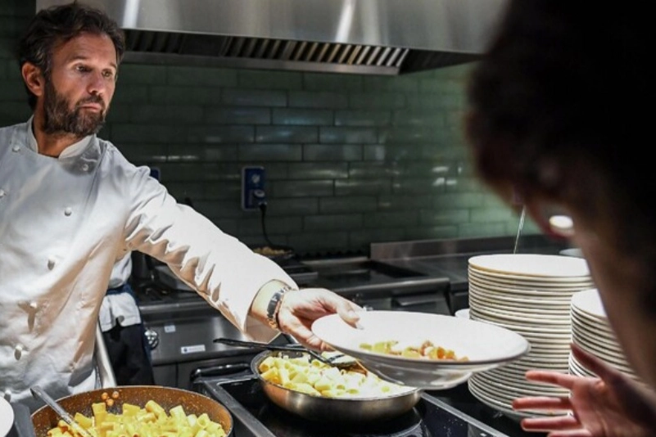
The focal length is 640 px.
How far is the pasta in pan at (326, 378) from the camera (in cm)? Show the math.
Edges: (264, 358), (405, 393)
Actual span ≈ 33.4 cm
Span in pixels = √((405 − 264)² + (393 − 358)²) = 145 px
Depth = focal length × actual span ÷ span in pixels = 640 × 33.4 ÷ 145 = 147.4 cm
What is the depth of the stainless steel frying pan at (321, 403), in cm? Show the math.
Edges: (251, 361), (410, 410)
Actual span ≈ 34.9 cm
Span in pixels = √((410 − 251)² + (410 − 361)²) = 166 px
Depth = focal length × actual span ÷ span in pixels = 640 × 34.9 ÷ 166 = 134.6 cm
